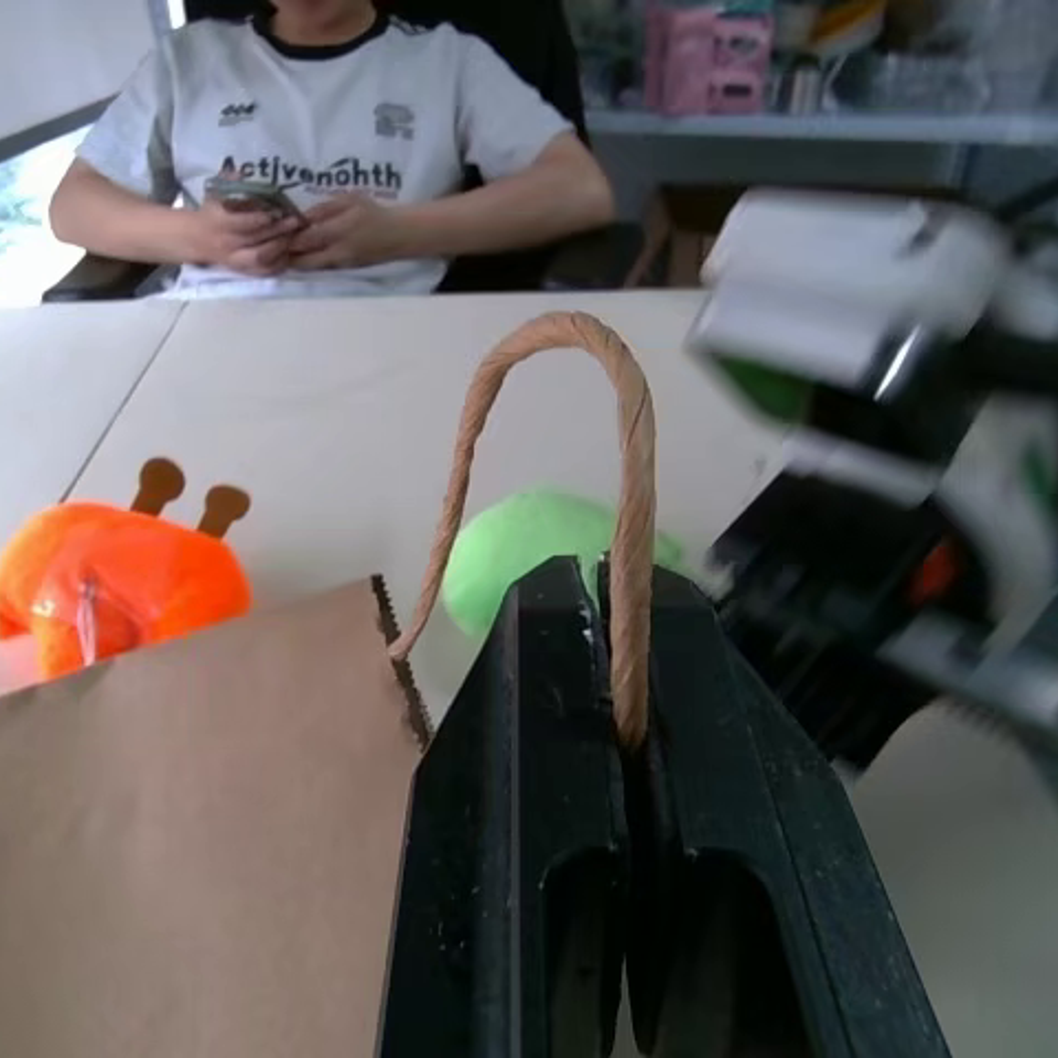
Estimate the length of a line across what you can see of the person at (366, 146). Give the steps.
Physical size ≈ 61.3 cm
Endpoints: (79, 152), (586, 143)
Size in pixels = √((586 - 79)² + (152 - 143)²) = 507 px
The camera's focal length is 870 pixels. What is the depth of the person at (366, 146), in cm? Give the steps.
Distance from the camera = focal length × physical size / size in pixels = 870 × 61.3 / 507 = 105.2 cm
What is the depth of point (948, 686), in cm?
16.5
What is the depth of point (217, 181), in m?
0.895
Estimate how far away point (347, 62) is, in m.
1.007
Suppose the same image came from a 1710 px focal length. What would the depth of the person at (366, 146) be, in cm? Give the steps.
Distance from the camera = focal length × physical size / size in pixels = 1710 × 61.3 / 507 = 206.8 cm
